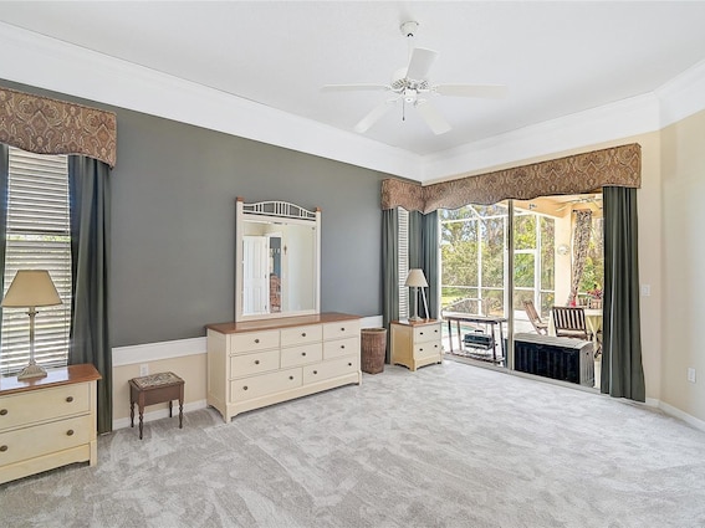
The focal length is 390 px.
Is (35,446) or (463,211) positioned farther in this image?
(463,211)

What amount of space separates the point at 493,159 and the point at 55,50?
14.8 feet

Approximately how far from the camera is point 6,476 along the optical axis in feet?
7.78

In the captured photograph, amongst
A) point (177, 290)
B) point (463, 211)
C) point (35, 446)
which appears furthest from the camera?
point (463, 211)

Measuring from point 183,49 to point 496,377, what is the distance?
15.2ft

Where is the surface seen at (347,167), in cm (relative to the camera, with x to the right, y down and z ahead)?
(-6, -124, 501)

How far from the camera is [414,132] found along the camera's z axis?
482cm

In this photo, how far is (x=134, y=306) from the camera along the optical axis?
3.34 metres

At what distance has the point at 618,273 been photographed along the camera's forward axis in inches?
152

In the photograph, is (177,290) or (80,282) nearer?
(80,282)

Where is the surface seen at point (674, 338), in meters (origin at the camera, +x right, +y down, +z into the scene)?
(2.96, 0.68, 3.57)

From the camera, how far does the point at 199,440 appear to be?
119 inches

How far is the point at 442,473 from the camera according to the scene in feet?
8.32

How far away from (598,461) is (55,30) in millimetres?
4858

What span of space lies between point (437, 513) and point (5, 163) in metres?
3.57

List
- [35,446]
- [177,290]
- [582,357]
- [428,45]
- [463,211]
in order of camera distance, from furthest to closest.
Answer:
[463,211] → [582,357] → [177,290] → [428,45] → [35,446]

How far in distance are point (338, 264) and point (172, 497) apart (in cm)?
308

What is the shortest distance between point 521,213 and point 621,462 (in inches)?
121

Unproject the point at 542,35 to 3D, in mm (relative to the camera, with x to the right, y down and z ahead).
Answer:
(1370, -1645, 2810)

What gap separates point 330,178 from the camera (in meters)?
4.81

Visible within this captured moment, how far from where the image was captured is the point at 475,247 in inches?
215

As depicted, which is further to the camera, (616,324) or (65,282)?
(616,324)

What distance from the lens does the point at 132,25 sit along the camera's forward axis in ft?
9.00
